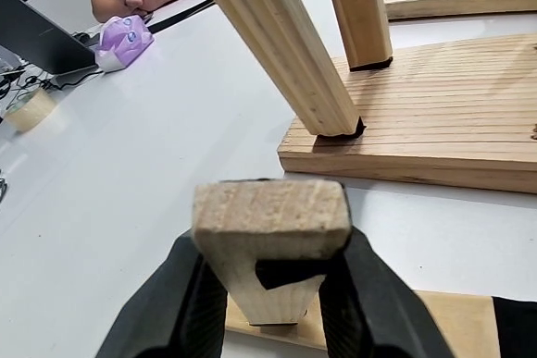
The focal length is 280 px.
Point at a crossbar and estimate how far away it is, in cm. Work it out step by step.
Position in the image: (268, 209)
Edges: (201, 252), (336, 252)
Apparent size = 336 - 201 = 135 px
Real size ≈ 3.0 cm
Depth = focal length × real size / apparent size = 280 × 3.0 / 135 = 6.2 cm
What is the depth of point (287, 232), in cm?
5.6
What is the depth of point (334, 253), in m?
0.064
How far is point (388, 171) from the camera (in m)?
0.199
